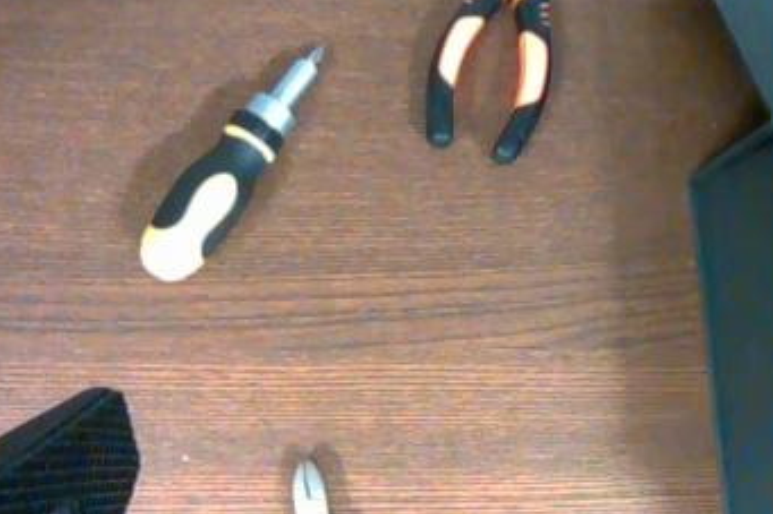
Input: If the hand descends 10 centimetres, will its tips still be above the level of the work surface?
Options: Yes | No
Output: Yes
